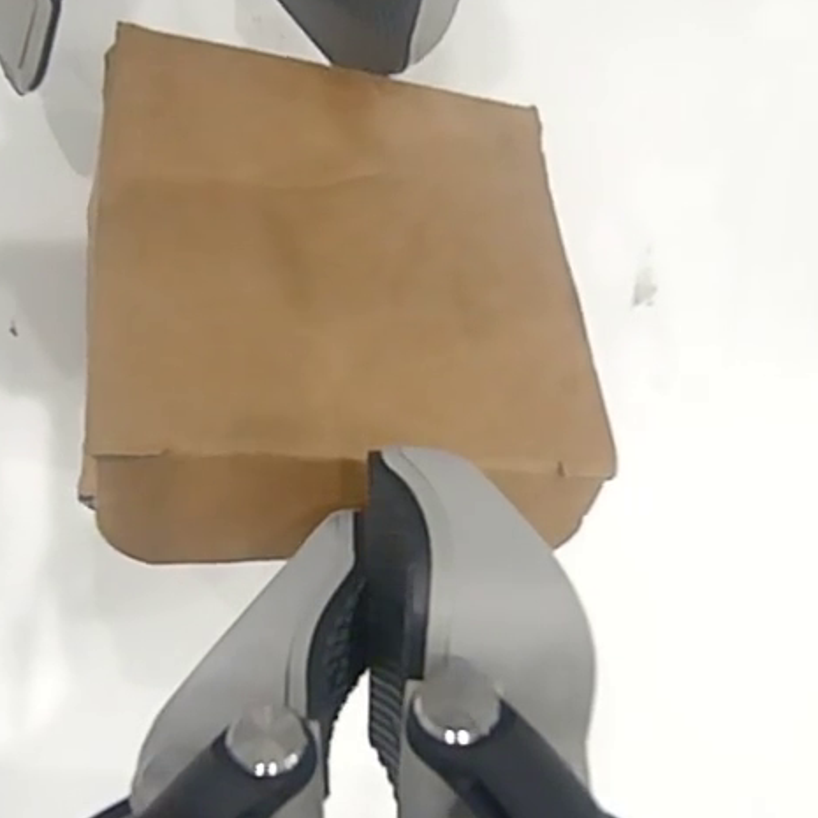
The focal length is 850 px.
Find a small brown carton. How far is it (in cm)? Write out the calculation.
Location: (333, 282)
Edges: (87, 292), (579, 307)
Apparent span = √((579 - 87)² + (307 - 292)²) = 492 px
Actual span ≈ 7.7 cm
Distance = focal length × actual span / apparent span = 850 × 7.7 / 492 = 13.3 cm
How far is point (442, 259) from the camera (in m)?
0.135
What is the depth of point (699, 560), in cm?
28.3
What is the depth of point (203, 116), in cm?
13.1
